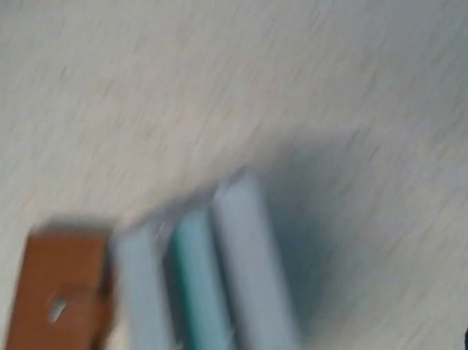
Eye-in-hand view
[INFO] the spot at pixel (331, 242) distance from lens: 32 cm
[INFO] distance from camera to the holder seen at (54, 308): 36 cm
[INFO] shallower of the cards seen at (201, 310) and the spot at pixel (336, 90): the cards seen at (201, 310)
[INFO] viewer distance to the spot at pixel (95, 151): 41 cm
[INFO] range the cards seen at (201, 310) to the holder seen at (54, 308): 14 cm
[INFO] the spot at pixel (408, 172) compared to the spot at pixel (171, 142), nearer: the spot at pixel (408, 172)
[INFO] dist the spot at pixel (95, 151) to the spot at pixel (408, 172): 23 cm
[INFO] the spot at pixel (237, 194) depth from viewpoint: 27 cm
